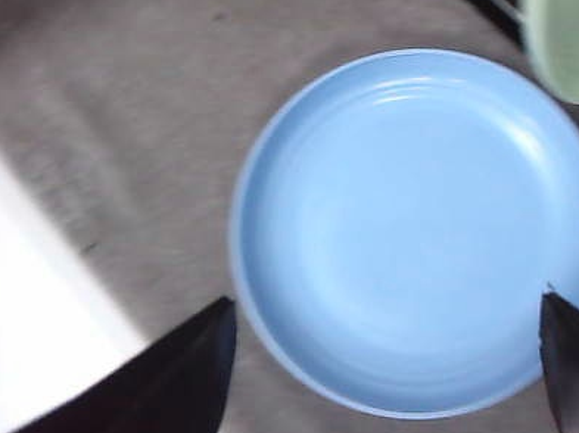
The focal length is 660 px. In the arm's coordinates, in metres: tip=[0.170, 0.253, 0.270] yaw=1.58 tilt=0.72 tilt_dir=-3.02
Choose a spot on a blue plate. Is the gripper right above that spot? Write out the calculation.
Blue plate: pixel (417, 196)
Spot straight below the gripper: (429, 369)
Offset right in the picture ≈ -0.005 m
Offset up in the picture ≈ 0.095 m
Picture right, in the arm's axes = (cos(yaw), sin(yaw)) = (cos(1.58), sin(1.58)) = (-0.009, 1.000)
Picture up, in the arm's axes = (-sin(yaw), cos(yaw)) = (-1.000, -0.009)
Move = offset right * picture right + offset up * picture up = -0.005 * (-0.009, 1.000) + 0.095 * (-1.000, -0.009) = (-0.095, -0.006) m
Goal = tip + move = (0.170, 0.253) + (-0.095, -0.006) = (0.075, 0.247) m
Length of the move = sqrt((-0.095)^2 + (-0.006)^2) = 0.095 m
Lined up (within 0.02 m)? 0.095 >= 0.02, so no
